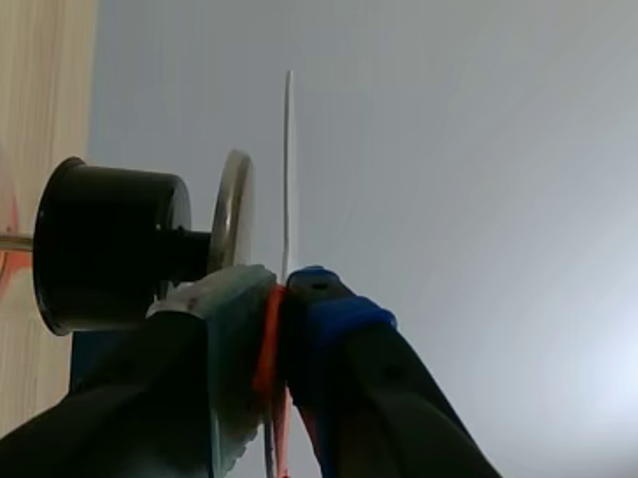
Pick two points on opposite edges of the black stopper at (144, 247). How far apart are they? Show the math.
True span: about 3.5 cm
Edge pixels: (34, 247), (209, 247)
Span in pixels = 209 - 34 = 175 px
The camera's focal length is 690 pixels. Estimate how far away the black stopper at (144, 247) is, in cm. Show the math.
Depth = focal length * true span / span in pixels = 690 * 3.5 / 175 = 13.8 cm
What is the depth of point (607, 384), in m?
1.93
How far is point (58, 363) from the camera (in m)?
0.50
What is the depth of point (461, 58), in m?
1.11
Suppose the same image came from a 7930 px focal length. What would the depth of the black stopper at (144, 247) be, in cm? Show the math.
Depth = focal length * true span / span in pixels = 7930 * 3.5 / 175 = 158.6 cm
